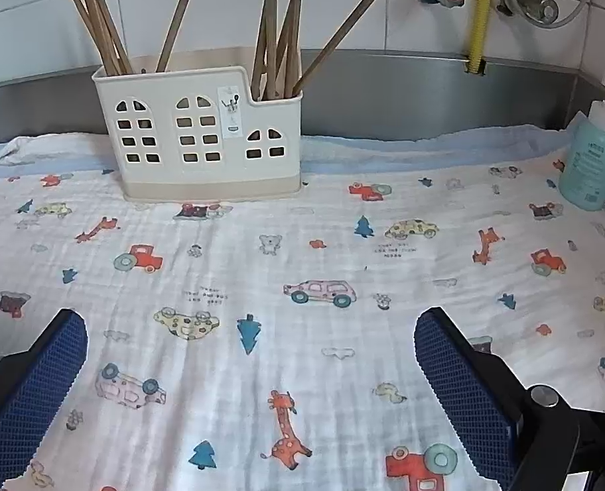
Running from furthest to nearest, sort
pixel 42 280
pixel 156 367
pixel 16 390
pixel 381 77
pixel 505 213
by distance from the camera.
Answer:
pixel 381 77 → pixel 505 213 → pixel 42 280 → pixel 156 367 → pixel 16 390

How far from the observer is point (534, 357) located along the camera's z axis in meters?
0.264

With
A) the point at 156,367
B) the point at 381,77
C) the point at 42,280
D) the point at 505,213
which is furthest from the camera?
the point at 381,77

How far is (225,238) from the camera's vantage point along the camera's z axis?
366mm

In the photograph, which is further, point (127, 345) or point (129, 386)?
point (127, 345)

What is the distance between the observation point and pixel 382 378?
26.2 centimetres

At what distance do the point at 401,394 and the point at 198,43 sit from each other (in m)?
0.440

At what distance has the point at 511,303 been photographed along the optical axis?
306 millimetres

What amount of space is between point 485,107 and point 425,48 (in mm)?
114

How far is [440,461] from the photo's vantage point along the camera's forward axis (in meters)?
0.214

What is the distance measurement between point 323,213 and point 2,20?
0.502m

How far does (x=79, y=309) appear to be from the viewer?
11.62 inches

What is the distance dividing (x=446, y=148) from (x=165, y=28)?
0.388 metres

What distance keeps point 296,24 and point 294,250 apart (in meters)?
0.188

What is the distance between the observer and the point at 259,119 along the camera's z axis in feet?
1.166

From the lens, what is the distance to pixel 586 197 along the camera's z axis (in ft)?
1.297

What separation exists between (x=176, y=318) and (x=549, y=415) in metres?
0.272

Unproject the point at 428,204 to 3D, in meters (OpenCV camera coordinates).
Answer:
(0.131, -0.040, 0.406)

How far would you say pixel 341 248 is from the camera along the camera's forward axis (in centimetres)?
35.8

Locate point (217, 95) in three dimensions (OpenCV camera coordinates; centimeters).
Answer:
(-7.2, -13.0, 33.2)

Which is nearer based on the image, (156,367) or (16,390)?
(16,390)

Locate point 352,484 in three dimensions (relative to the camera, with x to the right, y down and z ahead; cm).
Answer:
(3.3, 13.9, 20.7)

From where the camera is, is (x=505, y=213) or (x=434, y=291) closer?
(x=434, y=291)
